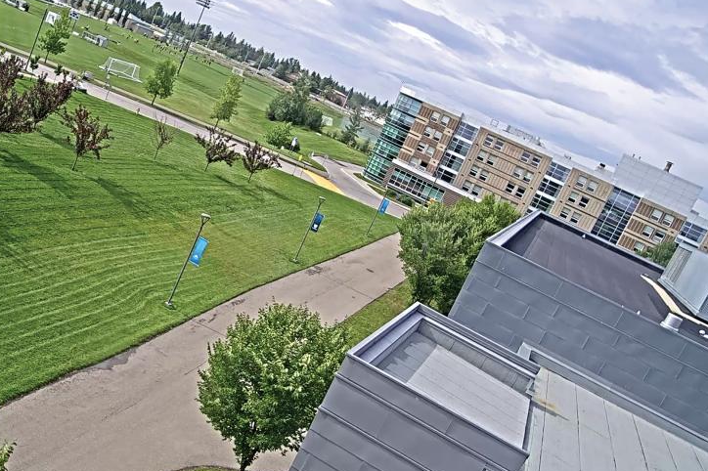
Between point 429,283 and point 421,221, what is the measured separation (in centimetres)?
574

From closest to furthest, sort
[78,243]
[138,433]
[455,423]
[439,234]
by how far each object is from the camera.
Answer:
[455,423], [138,433], [78,243], [439,234]

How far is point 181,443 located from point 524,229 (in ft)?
66.1

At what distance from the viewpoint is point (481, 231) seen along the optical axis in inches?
1532

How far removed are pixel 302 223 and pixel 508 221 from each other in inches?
632

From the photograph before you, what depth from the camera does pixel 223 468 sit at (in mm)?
18098

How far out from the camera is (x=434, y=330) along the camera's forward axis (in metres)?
17.4

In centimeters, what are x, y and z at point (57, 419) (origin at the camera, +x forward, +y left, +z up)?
(1717, 812, -505)

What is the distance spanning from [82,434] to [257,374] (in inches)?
211

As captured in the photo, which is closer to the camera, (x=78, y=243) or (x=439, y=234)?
(x=78, y=243)

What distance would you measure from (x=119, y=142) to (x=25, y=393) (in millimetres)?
31568

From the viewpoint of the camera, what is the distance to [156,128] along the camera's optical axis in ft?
174

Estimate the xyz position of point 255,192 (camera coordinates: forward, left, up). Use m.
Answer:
(50.36, 7.88, 3.49)

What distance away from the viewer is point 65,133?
41207 millimetres

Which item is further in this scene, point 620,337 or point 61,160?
point 61,160

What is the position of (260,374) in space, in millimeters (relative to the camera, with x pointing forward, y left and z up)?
(15664, 2330, -3477)

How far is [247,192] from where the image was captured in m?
49.2

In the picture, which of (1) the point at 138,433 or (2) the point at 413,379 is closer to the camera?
(2) the point at 413,379

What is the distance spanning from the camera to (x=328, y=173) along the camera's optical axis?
76.6 meters

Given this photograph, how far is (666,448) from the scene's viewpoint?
55.9 feet

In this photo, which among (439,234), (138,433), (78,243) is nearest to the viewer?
(138,433)

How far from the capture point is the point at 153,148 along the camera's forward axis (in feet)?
160

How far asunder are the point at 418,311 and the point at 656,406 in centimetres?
898
